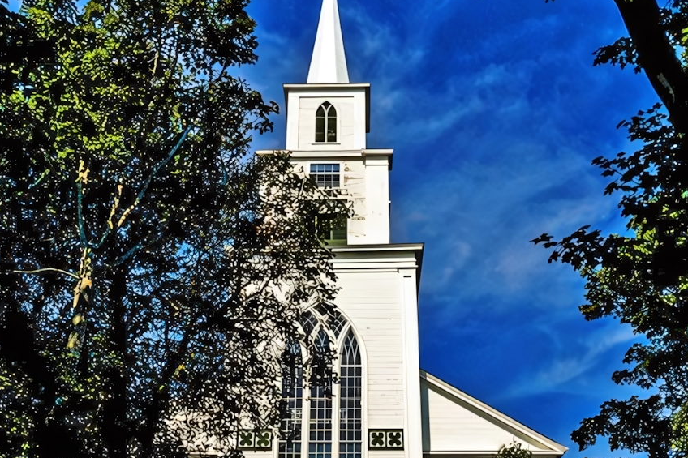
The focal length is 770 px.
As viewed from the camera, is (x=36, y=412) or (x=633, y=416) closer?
(x=36, y=412)

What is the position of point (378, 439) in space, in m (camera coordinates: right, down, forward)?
(1.22, 7.51, 26.80)

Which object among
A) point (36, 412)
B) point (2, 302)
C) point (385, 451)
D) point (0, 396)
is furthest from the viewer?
point (385, 451)

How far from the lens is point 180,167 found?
640 inches

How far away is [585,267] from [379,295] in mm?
20594

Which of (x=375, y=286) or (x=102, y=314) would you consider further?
(x=375, y=286)

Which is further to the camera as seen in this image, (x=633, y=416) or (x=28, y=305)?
(x=633, y=416)

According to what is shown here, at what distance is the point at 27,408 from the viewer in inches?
257

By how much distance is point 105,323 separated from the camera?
16.2m

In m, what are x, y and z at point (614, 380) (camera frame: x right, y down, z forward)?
(6.88, 3.87, 19.29)

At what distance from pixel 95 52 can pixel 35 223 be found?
334 cm

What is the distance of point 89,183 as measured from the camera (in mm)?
15357

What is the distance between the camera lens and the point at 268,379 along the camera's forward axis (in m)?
18.0

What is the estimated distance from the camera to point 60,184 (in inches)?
563

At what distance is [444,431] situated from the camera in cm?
2886

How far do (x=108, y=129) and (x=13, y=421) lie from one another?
6137mm

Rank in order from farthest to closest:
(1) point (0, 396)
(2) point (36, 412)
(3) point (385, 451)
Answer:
(3) point (385, 451) > (1) point (0, 396) > (2) point (36, 412)

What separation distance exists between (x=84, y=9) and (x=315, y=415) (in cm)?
1690

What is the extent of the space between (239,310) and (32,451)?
7.85 metres

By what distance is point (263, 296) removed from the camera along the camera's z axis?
17.7 meters

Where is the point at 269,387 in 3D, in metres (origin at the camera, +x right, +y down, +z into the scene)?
(-1.78, 3.79, 18.13)

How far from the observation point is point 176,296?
1649 centimetres

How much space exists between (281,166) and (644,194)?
11319mm
